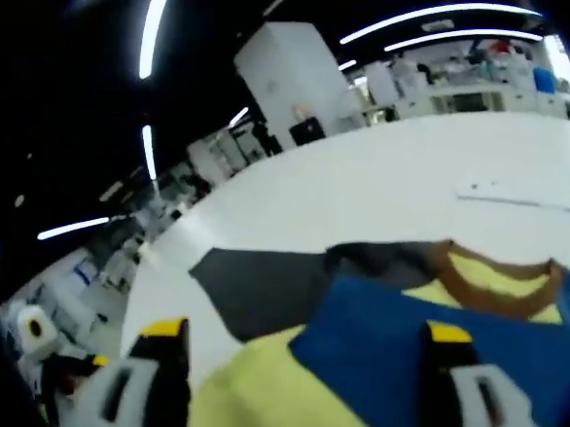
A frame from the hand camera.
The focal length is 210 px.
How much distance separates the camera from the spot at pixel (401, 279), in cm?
15.0
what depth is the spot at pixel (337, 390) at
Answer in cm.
9.7
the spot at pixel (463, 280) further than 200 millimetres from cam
No
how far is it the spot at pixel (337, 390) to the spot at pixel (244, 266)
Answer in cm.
24.4
